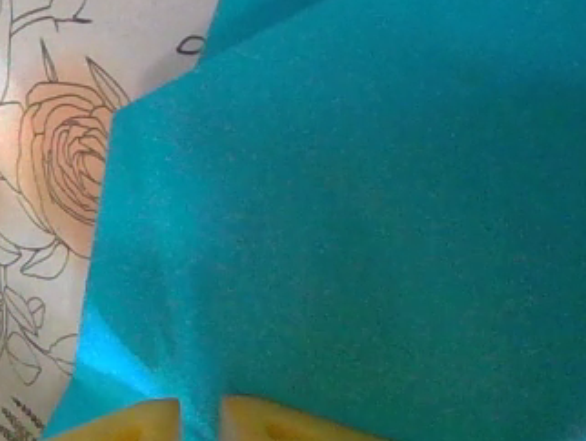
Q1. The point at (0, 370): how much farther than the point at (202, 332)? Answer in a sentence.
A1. The gap is 3.6 centimeters.

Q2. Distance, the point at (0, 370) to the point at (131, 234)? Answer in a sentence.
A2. I get 5.4 centimeters.

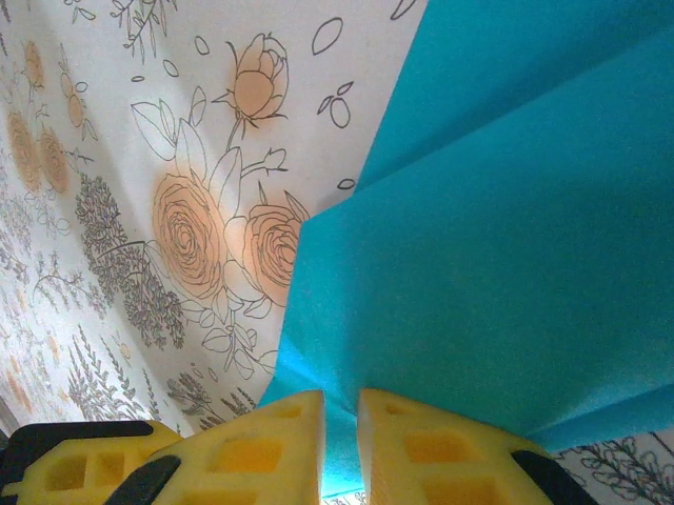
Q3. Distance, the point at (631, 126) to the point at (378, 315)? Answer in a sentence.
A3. I get 5.1 centimeters.

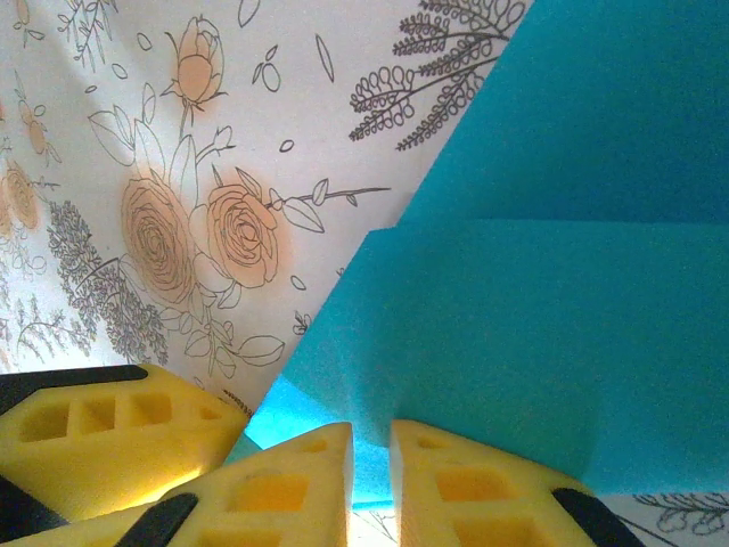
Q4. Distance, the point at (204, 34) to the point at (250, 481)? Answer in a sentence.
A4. I get 9.0 centimeters.

